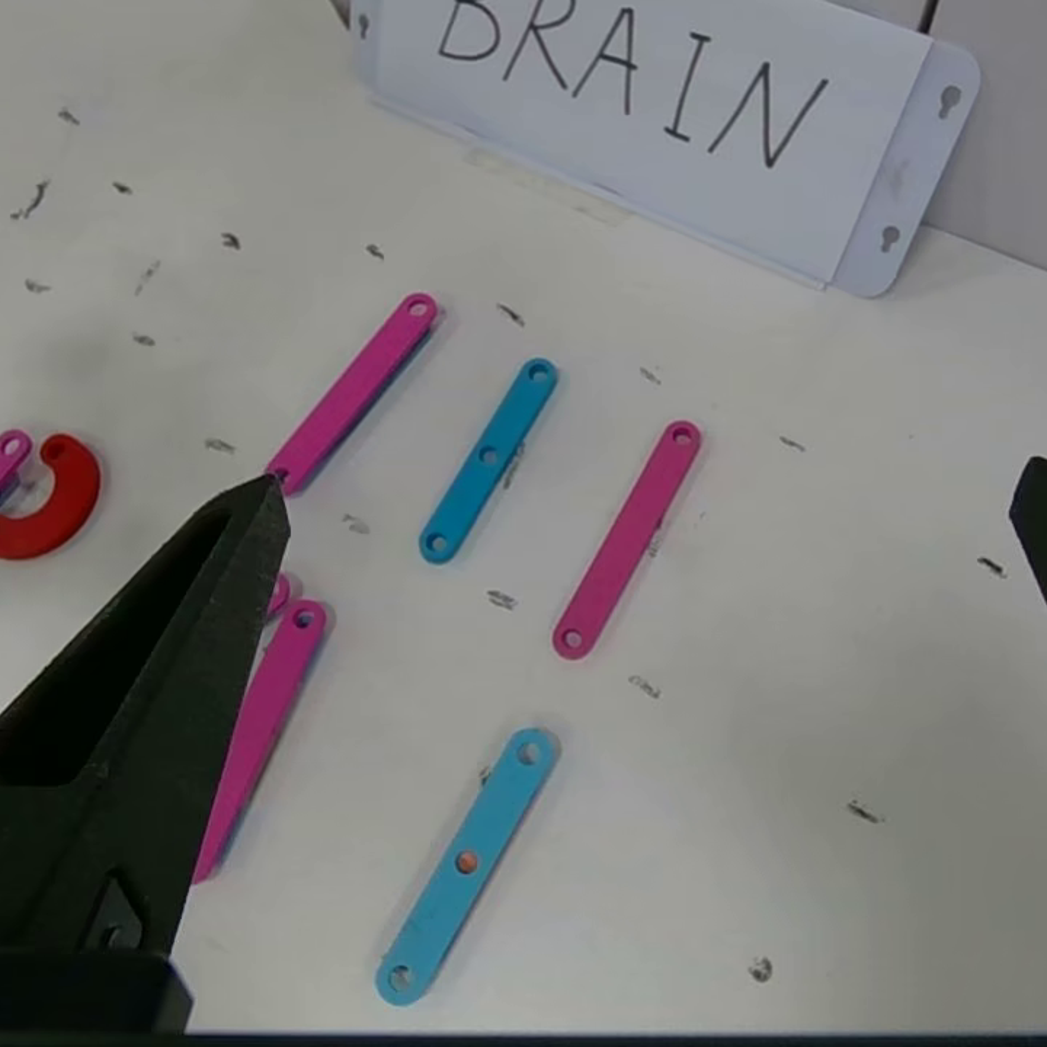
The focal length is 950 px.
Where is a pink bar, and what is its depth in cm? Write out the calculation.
Position in the image: (644, 511)
Opposite edges: (563, 657), (692, 424)
Size in the image = sqrt((692 - 563)^2 + (657 - 424)^2) = 266 px
Physical size ≈ 13.1 cm
Distance = focal length * physical size / size in the image = 950 * 13.1 / 266 = 46.8 cm
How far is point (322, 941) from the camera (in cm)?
38.8
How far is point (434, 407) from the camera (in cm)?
48.1
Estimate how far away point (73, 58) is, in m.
0.600
